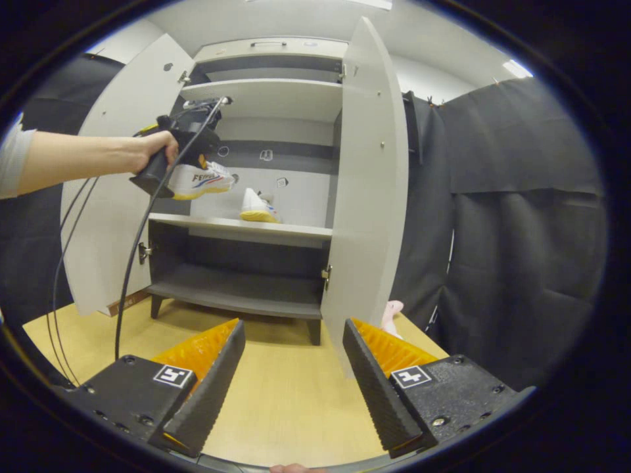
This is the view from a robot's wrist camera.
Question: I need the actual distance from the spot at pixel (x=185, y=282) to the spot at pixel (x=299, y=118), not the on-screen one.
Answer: The segment joining the spot at pixel (x=185, y=282) and the spot at pixel (x=299, y=118) has a length of 28.7 inches.

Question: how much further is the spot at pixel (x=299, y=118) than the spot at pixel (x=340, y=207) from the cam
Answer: The difference in camera distance, the spot at pixel (x=299, y=118) minus the spot at pixel (x=340, y=207), is 10.4 inches.

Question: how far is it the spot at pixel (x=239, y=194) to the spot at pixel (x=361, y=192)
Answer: Between the spot at pixel (x=239, y=194) and the spot at pixel (x=361, y=192), the distance is 20.3 inches.

